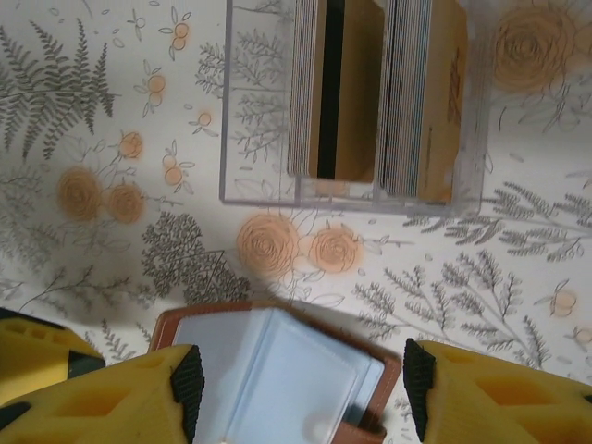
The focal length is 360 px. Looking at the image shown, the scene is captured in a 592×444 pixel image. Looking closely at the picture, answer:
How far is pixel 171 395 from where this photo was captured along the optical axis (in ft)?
0.242

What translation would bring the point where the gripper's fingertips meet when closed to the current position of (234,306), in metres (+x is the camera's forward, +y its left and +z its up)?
(0.108, 0.037, -0.012)

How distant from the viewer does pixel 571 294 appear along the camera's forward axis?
181mm

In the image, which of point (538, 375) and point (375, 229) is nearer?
point (538, 375)

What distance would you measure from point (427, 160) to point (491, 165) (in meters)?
0.062

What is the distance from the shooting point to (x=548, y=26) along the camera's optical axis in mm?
175

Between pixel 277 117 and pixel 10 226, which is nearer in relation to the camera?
pixel 277 117

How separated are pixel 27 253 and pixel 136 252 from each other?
101mm

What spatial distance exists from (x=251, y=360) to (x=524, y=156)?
0.193 m

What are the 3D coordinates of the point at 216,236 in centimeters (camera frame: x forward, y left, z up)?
(23.1, 5.2, -0.9)

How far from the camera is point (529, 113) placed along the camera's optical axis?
18.0 cm

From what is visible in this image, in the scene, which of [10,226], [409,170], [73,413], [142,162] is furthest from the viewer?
[10,226]

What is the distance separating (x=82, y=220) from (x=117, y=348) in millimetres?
96

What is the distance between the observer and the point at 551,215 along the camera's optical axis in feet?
0.593

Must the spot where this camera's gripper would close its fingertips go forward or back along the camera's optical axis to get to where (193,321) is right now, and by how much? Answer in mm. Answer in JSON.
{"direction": "forward", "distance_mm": 80}

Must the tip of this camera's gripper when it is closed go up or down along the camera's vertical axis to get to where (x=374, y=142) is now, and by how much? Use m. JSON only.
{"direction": "up", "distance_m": 0.075}

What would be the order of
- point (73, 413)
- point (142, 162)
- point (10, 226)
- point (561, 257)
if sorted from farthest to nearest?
1. point (10, 226)
2. point (142, 162)
3. point (561, 257)
4. point (73, 413)

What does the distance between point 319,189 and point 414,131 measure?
7.8 cm

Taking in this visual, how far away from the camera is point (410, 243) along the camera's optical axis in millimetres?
200

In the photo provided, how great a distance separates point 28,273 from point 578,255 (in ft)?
1.195

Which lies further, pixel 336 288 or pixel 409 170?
pixel 336 288

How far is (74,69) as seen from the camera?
25.2 cm

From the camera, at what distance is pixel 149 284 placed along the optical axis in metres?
0.248

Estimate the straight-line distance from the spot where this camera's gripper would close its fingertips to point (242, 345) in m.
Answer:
0.137

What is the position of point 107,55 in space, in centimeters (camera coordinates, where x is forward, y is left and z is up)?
(24.4, 13.0, 11.3)

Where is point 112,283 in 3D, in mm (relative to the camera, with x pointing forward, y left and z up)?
(256, 133, -44)

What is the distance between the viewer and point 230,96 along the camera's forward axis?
0.728 ft
